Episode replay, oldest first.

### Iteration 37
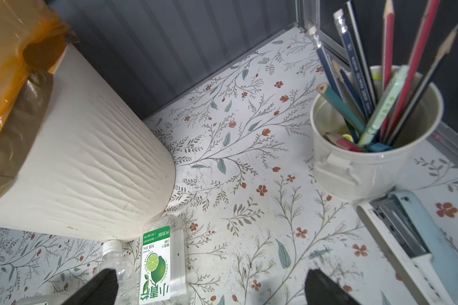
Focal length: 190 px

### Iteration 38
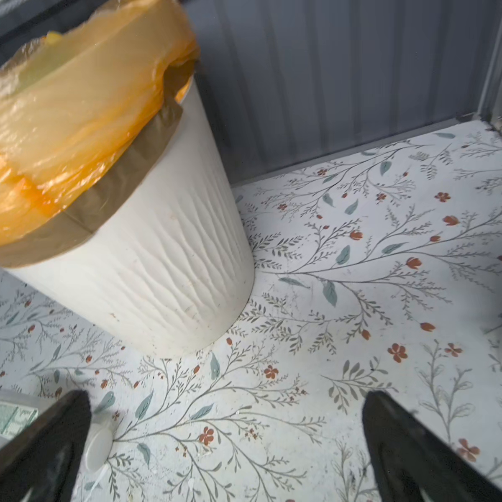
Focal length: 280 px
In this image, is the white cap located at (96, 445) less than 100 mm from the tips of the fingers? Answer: no
